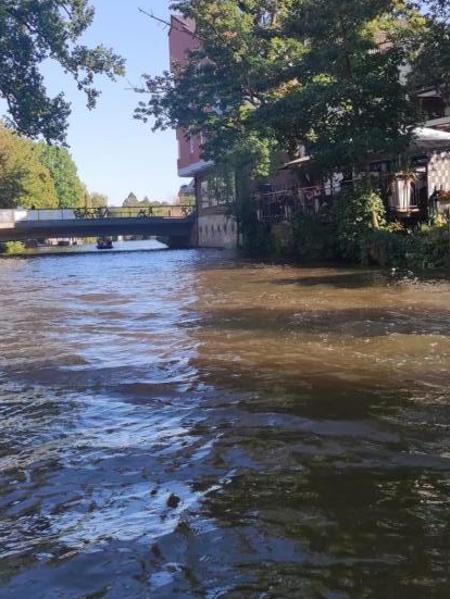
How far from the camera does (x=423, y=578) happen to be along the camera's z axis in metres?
3.22

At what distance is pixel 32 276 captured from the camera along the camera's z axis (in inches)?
1038

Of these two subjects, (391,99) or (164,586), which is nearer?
(164,586)

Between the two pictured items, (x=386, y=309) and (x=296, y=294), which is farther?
(x=296, y=294)

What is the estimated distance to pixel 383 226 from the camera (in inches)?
915

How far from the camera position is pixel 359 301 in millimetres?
13382

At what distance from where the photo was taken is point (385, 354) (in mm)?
8278

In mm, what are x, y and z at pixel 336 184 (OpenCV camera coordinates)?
(4596, -4754, 30314)

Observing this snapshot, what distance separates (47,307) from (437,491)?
11.8m

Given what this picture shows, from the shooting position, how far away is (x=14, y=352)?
9499 millimetres

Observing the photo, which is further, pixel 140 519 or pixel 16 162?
pixel 16 162

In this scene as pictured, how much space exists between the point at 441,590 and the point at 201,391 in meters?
3.89

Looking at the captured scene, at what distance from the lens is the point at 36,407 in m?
6.57

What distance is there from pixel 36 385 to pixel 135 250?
174 feet

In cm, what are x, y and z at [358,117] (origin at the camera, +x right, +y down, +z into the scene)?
(417, -567, 2274)

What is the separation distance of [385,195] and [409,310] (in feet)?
45.1

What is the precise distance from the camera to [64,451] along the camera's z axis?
5247 mm

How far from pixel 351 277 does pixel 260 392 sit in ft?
40.4

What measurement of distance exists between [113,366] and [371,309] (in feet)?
17.6

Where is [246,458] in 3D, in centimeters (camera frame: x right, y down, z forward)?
(14, 99, 491)

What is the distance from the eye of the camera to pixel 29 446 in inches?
213

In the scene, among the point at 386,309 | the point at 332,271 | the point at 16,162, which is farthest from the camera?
the point at 16,162

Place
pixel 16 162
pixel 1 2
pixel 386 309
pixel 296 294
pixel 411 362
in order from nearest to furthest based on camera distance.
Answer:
pixel 411 362 → pixel 386 309 → pixel 296 294 → pixel 1 2 → pixel 16 162
